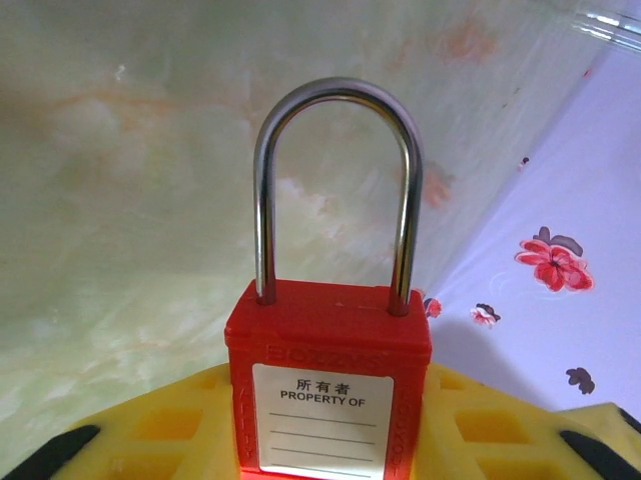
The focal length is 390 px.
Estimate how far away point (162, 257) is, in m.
0.098
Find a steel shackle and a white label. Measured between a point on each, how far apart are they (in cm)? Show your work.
Steel shackle: pixel (353, 90), depth ≈ 6.9 cm
White label: pixel (324, 420), depth ≈ 7.7 cm
Offset across the image ≈ 6.2 cm
Depth offset = 7.7 - 6.9 = 0.8 cm
Straight-line distance = √(offset across the image² + depth offset²) = √(6.2² + 0.8²) = 6.3 cm
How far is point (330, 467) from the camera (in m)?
0.081
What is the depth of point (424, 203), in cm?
27.6
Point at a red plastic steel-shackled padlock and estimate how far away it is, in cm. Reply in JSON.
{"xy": [331, 359], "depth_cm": 7.1}
